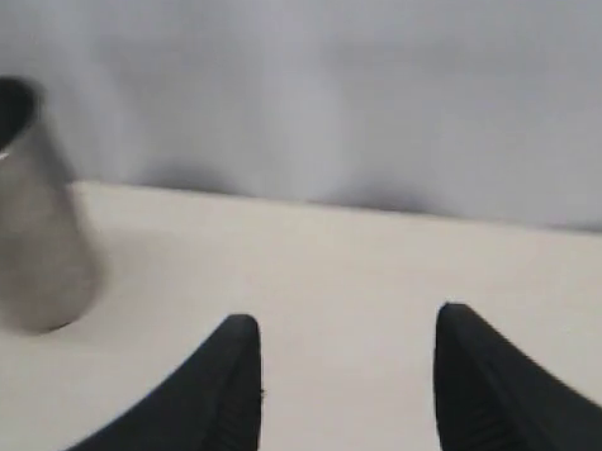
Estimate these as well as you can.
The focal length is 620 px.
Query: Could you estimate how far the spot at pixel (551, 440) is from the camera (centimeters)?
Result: Approx. 6.9 cm.
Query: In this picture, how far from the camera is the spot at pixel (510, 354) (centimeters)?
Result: Approx. 9.4 cm.
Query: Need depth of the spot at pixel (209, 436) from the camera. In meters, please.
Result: Approx. 0.080 m.
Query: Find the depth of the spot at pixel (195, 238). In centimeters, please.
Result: Approx. 47.0 cm.
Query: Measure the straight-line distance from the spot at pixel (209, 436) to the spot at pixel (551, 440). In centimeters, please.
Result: Approx. 4.1 cm.
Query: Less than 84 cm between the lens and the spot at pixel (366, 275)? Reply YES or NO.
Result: YES.
